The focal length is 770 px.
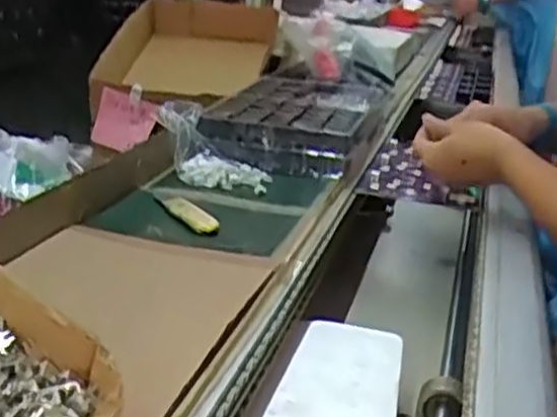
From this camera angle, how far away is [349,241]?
3.769 ft

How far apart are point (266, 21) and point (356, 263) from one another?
2.260 ft

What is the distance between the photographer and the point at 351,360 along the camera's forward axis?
60.7 centimetres

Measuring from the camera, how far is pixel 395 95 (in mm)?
1613

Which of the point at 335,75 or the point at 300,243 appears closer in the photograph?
the point at 300,243

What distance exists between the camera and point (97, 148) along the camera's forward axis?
1.271 m

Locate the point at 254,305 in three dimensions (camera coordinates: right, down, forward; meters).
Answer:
(-0.018, 0.072, 0.573)

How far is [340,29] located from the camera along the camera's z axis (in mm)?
1850

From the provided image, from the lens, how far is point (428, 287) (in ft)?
3.433

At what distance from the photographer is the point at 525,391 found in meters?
0.468

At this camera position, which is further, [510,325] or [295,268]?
[295,268]

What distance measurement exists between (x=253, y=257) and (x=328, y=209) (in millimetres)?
184

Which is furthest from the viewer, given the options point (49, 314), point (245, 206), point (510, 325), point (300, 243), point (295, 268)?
point (245, 206)

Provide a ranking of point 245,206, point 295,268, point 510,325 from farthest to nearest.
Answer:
point 245,206, point 295,268, point 510,325

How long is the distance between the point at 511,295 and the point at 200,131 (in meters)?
0.465

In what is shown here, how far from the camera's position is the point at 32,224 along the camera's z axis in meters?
0.702

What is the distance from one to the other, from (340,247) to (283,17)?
871 mm

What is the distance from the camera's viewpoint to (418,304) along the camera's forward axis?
1067 millimetres

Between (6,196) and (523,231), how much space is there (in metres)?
0.602

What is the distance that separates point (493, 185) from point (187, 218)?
0.329m

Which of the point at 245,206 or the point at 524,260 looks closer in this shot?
the point at 524,260

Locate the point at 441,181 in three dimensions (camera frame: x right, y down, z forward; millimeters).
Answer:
(183, -30, 863)
